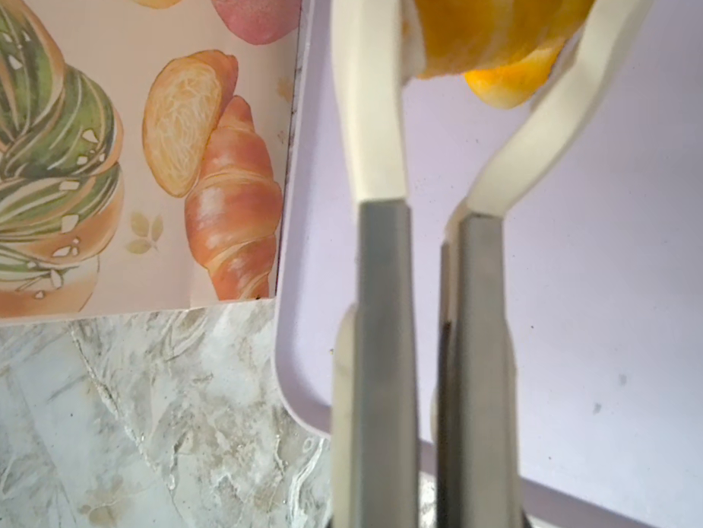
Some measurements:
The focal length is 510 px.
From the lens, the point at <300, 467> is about 11 inches away.
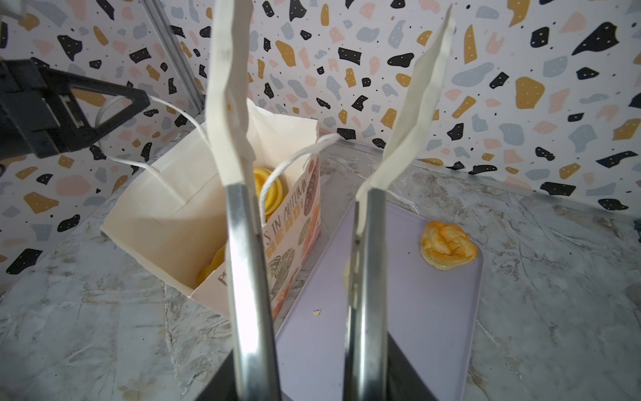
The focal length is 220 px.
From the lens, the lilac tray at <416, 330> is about 15 inches away.
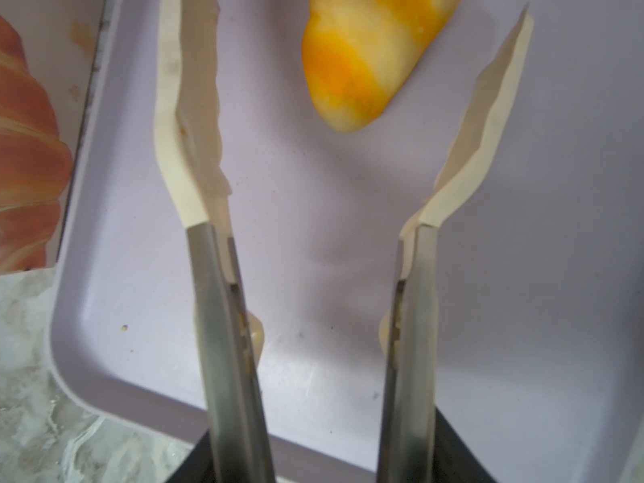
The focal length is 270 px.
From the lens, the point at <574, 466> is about 5 inches away.
